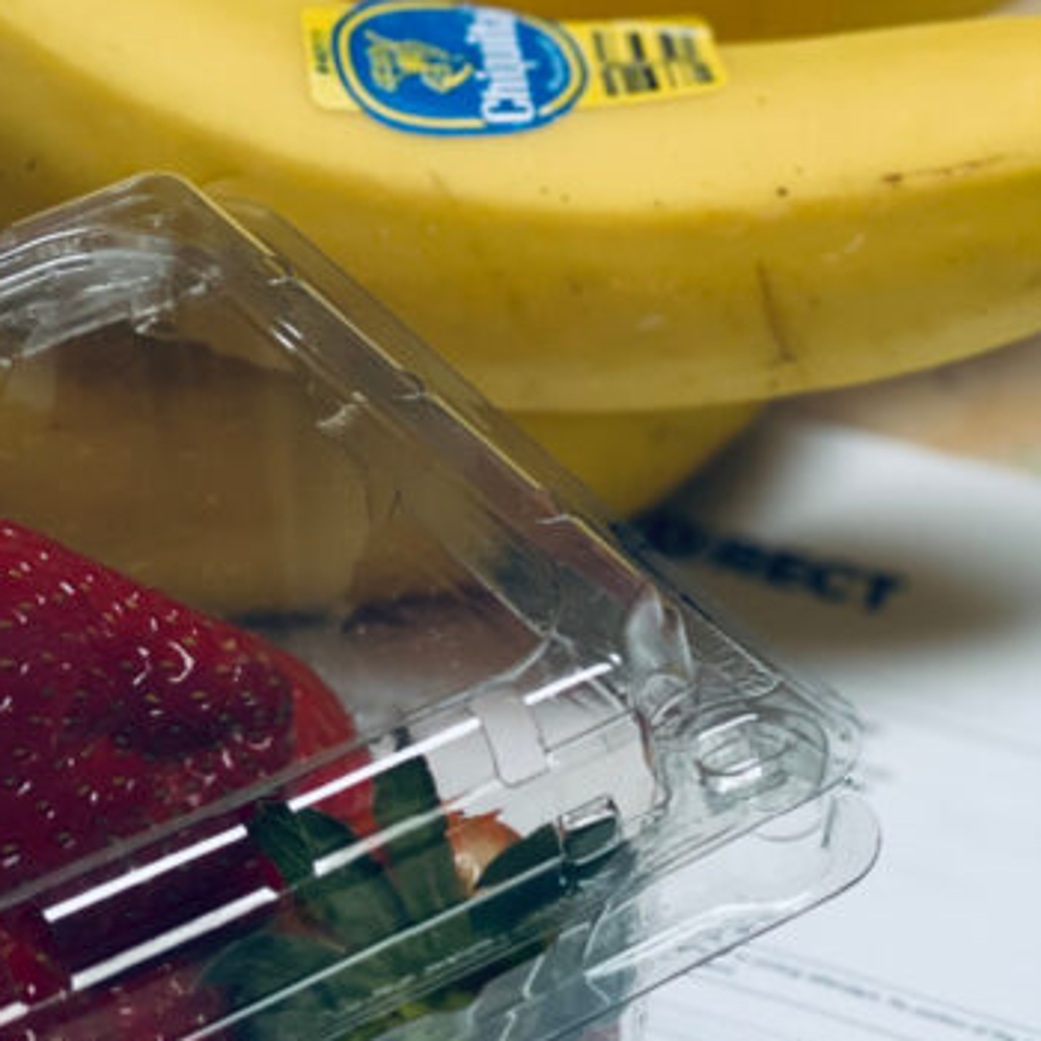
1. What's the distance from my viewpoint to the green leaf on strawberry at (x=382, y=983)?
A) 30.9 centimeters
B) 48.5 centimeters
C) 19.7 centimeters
A)
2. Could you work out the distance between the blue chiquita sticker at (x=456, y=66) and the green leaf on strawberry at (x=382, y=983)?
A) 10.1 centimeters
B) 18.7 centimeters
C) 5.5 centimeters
A)
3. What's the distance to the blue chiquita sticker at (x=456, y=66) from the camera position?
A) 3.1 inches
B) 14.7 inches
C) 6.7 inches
B)
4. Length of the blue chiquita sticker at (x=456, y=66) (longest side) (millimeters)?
22 millimeters
